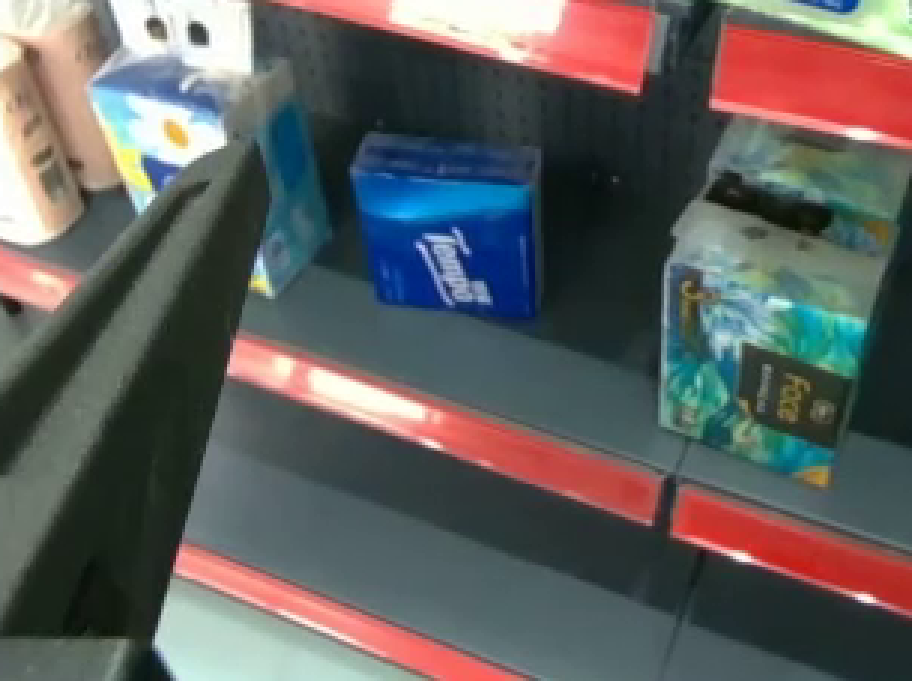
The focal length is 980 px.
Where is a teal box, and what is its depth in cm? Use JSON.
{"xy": [766, 288], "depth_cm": 61.4}
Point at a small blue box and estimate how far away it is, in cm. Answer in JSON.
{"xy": [447, 192], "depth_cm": 77.7}
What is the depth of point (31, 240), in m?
1.02
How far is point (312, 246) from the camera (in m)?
0.94
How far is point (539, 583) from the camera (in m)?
1.14
